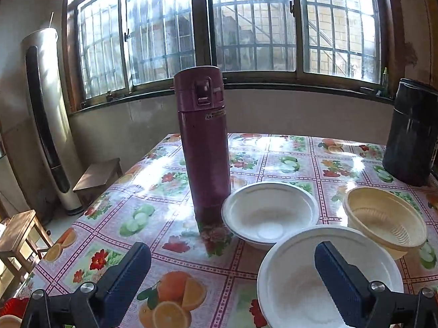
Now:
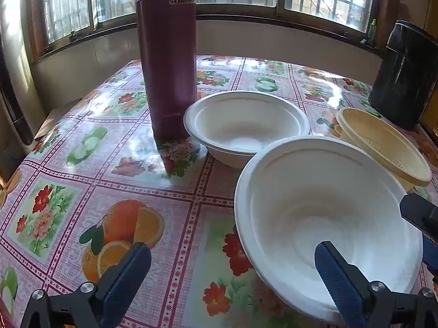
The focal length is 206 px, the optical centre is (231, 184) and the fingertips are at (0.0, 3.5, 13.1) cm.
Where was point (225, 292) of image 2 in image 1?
out of view
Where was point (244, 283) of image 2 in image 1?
out of view
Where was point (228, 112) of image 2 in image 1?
[255, 201]
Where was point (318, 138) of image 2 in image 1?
[325, 227]
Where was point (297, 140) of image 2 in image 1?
[307, 231]
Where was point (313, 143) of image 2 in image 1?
[321, 231]
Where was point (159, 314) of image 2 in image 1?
out of view
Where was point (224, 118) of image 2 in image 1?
[253, 207]
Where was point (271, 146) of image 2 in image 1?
[287, 236]
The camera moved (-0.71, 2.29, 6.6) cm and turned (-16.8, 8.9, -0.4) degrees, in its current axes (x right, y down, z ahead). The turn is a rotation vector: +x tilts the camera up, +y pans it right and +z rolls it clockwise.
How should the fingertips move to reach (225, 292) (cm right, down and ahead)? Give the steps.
Same point in image 1: out of view, so can't triangulate
Depth by eye ≈ 13.4 cm
Right of the camera ≈ -0.5 cm
Down from the camera ≈ 7.7 cm
Offset = (right, down, depth) - fingertips = (-0.5, 7.7, 13.4) - (0.0, 3.5, 13.1) = (-0.5, 4.2, 0.3) cm
If I closed now, would that point be between the fingertips? no
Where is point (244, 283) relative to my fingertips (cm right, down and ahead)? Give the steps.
Same point in image 1: out of view, so can't triangulate
Depth by eye ≈ 13.8 cm
Right of the camera ≈ 0.9 cm
Down from the camera ≈ 7.2 cm
Offset = (right, down, depth) - fingertips = (0.9, 7.2, 13.8) - (0.0, 3.5, 13.1) = (0.9, 3.7, 0.7) cm
If I closed now, would that point be between the fingertips? no
